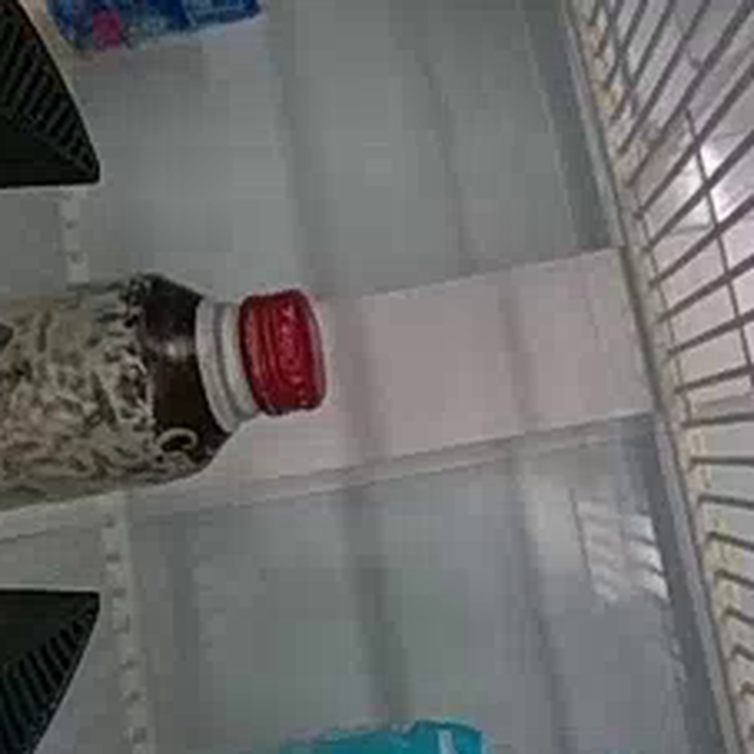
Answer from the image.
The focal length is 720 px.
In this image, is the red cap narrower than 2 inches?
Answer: yes
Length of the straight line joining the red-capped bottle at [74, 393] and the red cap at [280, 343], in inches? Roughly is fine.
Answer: about 2 inches
